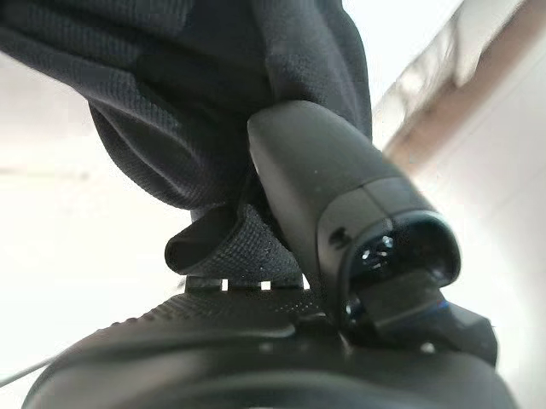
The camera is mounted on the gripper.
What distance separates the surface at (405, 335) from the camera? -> 4.6 centimeters
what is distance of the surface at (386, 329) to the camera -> 4.5 centimeters
